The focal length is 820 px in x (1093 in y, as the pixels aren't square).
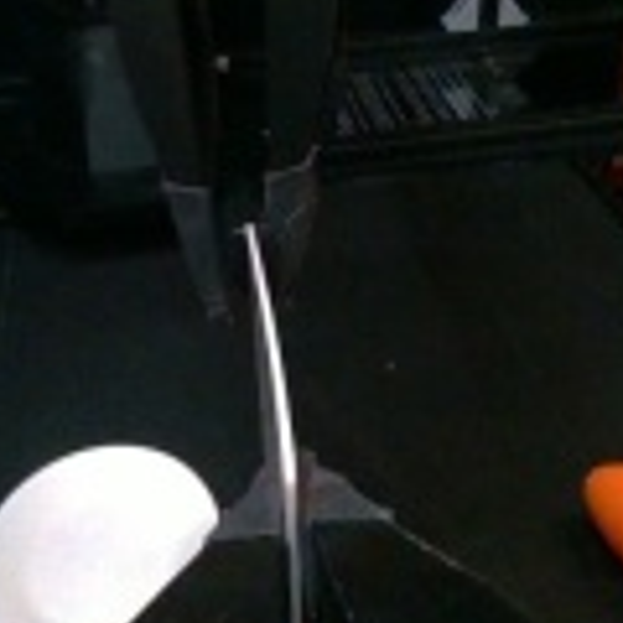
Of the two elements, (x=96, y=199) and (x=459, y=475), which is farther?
(x=96, y=199)

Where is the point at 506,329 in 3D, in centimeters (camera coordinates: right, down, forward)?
(10.7, 0.8, 45.7)

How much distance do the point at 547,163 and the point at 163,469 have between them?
361 mm

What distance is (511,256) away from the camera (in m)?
0.512

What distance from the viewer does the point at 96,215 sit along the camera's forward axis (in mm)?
539

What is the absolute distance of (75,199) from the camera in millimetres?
551

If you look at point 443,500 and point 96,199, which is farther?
point 96,199

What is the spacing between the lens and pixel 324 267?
50.2cm

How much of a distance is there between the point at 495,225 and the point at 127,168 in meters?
0.257

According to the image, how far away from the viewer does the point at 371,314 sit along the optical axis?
469 mm

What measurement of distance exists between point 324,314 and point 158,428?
0.114 metres

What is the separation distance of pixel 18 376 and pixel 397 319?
0.692 ft

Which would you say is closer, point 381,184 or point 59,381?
point 59,381

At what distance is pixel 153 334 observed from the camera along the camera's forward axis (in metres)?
0.460

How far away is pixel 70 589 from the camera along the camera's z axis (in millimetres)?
326

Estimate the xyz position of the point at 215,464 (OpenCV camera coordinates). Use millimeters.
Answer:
(-46, 55, 384)

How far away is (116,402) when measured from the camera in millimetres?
418

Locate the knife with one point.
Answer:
(272, 329)
